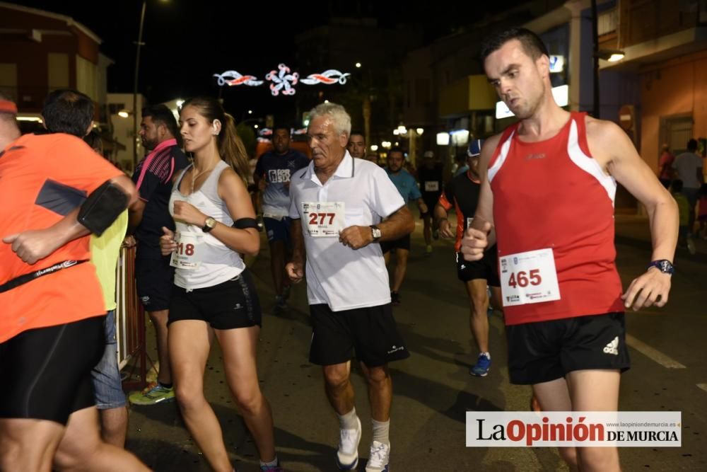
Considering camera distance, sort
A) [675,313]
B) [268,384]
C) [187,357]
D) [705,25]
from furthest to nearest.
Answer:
[705,25] → [675,313] → [268,384] → [187,357]

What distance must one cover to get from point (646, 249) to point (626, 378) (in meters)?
10.0

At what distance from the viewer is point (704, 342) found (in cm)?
776

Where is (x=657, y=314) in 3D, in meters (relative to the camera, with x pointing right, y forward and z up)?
(3.47, 9.23, -0.90)

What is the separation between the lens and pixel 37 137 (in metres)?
3.17

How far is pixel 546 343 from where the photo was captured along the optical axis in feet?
10.8

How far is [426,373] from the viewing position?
6.90m

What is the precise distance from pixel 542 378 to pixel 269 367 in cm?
410

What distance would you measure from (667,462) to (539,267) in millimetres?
2120

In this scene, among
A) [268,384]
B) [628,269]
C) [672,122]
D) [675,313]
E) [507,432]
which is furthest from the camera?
[672,122]

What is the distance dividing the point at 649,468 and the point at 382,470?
1508 millimetres

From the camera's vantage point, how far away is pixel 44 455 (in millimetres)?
2951

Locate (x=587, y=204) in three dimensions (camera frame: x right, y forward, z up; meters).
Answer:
(0.93, 3.21, 0.13)

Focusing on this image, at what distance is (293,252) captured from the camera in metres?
5.11

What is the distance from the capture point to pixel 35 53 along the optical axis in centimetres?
4725

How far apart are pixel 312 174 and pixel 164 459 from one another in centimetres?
193

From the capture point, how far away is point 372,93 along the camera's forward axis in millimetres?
71938

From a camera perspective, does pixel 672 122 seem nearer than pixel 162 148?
No

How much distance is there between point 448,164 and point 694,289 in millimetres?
40536

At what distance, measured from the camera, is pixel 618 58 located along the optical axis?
20.7 m

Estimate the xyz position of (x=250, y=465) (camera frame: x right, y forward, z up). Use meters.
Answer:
(-0.61, 4.79, -1.36)

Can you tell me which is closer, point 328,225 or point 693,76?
point 328,225

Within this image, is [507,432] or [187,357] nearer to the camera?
[187,357]
